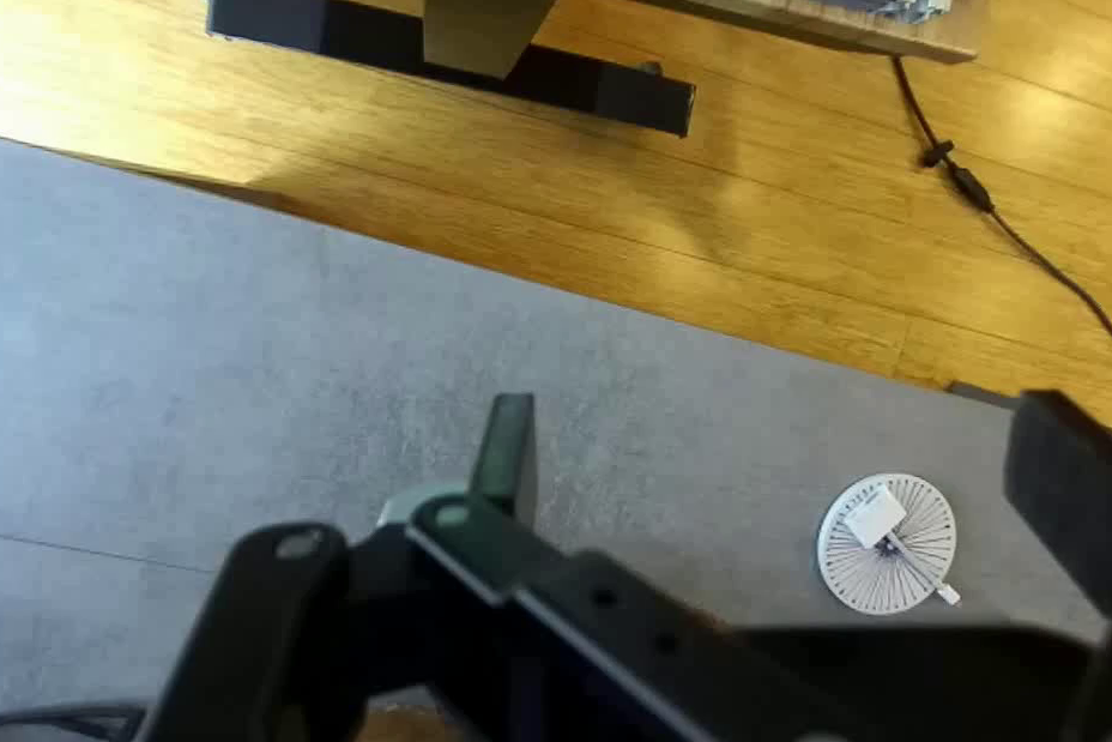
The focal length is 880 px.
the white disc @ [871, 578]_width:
0.105 metres
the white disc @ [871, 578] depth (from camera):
0.625 metres
